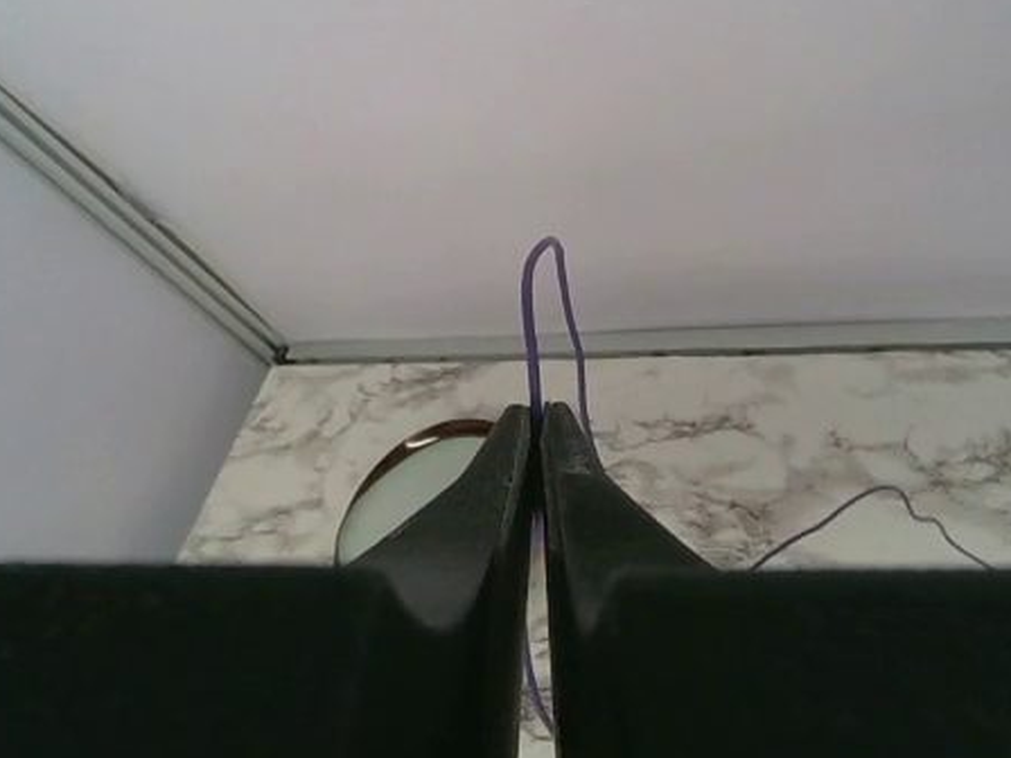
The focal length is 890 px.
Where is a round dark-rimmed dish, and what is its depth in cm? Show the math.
Pixel: (420, 481)
Edges: (336, 535), (481, 420)
Apparent span = sqrt((481 - 336)**2 + (535 - 420)**2) = 185 px
Real span ~ 16.5 cm
Distance = focal length * real span / apparent span = 890 * 16.5 / 185 = 79.4 cm
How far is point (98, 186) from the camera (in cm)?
87.0
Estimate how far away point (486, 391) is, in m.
0.849
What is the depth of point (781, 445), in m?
0.677
